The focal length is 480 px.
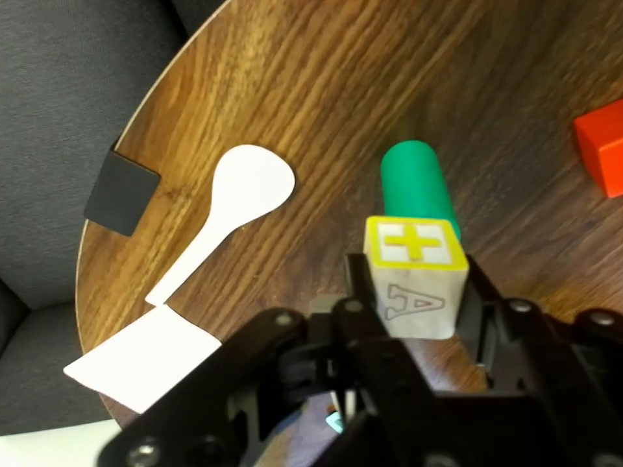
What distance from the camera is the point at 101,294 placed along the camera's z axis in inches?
12.16

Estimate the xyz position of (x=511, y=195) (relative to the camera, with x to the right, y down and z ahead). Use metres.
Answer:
(0.104, -0.020, 0.245)

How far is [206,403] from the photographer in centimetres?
9.0

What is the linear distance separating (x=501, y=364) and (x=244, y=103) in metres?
0.159

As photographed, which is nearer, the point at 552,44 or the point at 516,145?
the point at 552,44

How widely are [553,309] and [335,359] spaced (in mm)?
231

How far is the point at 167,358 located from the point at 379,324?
26.8cm

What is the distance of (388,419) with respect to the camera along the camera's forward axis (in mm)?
78

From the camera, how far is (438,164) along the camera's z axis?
22.0 centimetres

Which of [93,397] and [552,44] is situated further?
[93,397]

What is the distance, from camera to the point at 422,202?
0.188m

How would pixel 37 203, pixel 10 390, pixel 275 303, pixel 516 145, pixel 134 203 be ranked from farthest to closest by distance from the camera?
pixel 10 390, pixel 37 203, pixel 275 303, pixel 134 203, pixel 516 145

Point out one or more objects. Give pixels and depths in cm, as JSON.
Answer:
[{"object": "cylinder", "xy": [415, 182], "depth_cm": 19.9}, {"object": "white spoon", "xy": [248, 184], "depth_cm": 23.8}, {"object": "napkin", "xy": [145, 359], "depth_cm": 34.9}]

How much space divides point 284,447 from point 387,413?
38.3 cm

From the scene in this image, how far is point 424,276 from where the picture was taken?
145 millimetres

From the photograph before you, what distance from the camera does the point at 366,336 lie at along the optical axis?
0.107 m

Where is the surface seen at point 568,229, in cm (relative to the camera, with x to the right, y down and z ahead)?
(14.0, -0.2, 25.7)

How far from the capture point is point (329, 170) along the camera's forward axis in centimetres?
24.1
